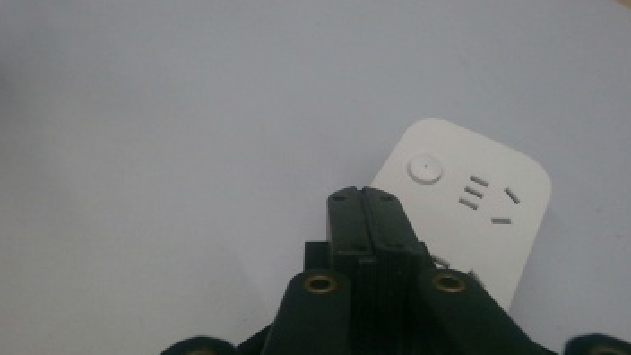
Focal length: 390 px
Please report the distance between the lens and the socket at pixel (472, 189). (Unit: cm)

~16.5 cm

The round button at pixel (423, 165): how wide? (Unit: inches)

~0.6 in

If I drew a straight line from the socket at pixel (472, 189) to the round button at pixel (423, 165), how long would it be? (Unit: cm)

~2.2 cm

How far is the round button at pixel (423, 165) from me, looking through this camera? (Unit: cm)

~16.9 cm

